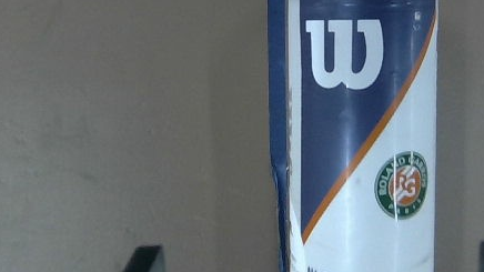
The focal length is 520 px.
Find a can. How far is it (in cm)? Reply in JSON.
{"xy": [362, 23], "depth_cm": 22.2}
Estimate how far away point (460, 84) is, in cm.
30.4
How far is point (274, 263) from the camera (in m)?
0.306
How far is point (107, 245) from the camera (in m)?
0.298
